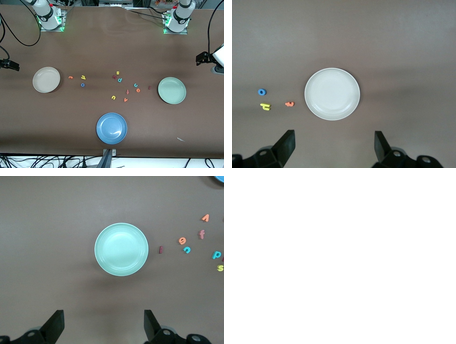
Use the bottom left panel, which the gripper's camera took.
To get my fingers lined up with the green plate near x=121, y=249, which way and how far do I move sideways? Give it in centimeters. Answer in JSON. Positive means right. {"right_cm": 4.1}
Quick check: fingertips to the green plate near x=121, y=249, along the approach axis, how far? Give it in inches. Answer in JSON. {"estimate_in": 14.2}
